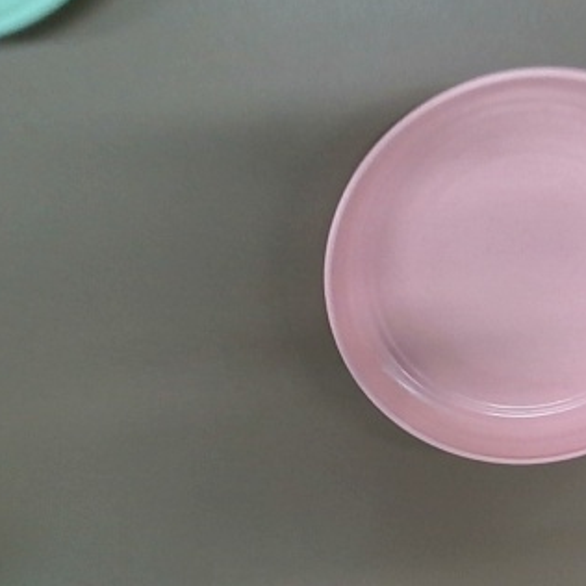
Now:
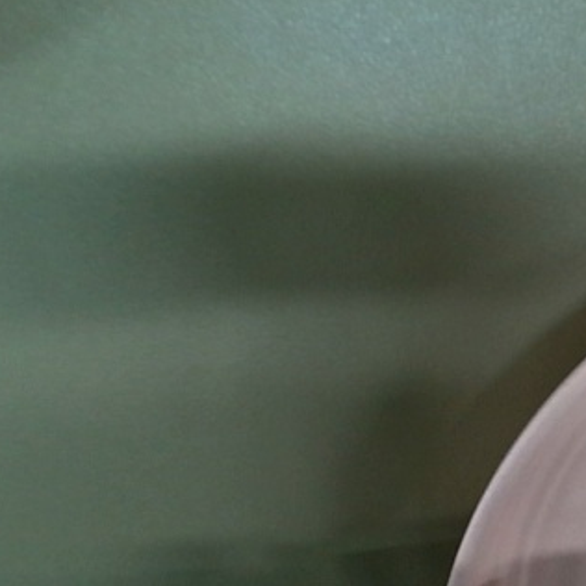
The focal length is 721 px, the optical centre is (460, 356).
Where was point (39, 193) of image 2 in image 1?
[143, 75]
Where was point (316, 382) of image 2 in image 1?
[267, 161]
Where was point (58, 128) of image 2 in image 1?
[151, 46]
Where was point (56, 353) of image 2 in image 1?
[152, 148]
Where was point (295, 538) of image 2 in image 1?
[263, 239]
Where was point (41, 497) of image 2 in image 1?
[147, 219]
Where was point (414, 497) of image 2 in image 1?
[316, 219]
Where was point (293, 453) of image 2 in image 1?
[259, 196]
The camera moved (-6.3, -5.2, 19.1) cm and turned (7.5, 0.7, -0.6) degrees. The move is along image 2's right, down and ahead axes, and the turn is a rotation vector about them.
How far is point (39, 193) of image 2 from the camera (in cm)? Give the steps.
Same point in image 1: (143, 75)
Lens distortion: small
Corrected for the turn = (143, 75) rotated by (-7.5, -0.7, 0.6) degrees = (148, 175)
Disparity in x = 148 - 39 = 109 px
Pixels from centre = 148 - 460 = -312 px
Depth = (focal length * move right - pixels from centre * move ahead) / disparity = (721 * (-6.3) - (-312) * 19.1) / 109 = (-4542.3 - (-5959.2)) / 109 = 1416.9 / 109 = 13.0 cm
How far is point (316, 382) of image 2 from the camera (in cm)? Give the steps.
Same point in image 1: (267, 161)
Lens distortion: small
Corrected for the turn = (267, 161) rotated by (-7.5, -0.7, 0.6) degrees = (264, 257)
Disparity in y = 257 - 382 = -125 px
Pixels from centre = 257 - 356 = -99 px
Depth = (focal length * move down - pixels from centre * move ahead) / disparity = (721 * (-5.2) - (-99) * 19.1) / (-125) = (-3749.2 - (-1890.9)) / (-125) = -1858.3 / (-125) = 14.9 cm
